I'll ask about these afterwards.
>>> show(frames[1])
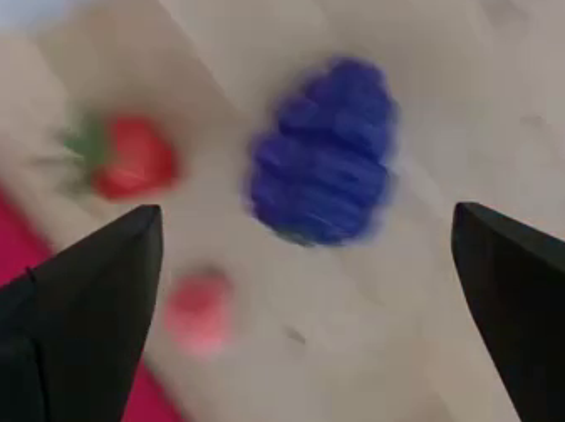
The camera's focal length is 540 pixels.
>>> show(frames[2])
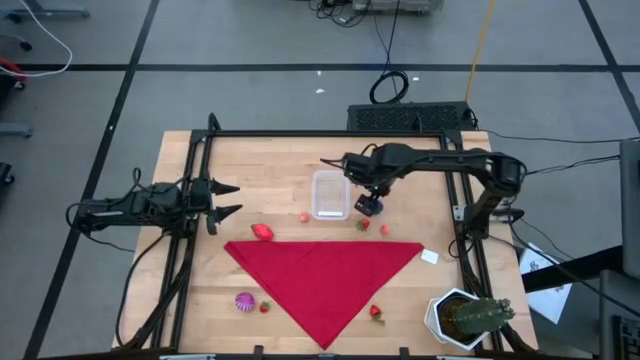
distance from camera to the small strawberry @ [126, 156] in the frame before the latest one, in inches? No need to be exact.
8 inches
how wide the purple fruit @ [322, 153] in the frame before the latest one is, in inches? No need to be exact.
2 inches
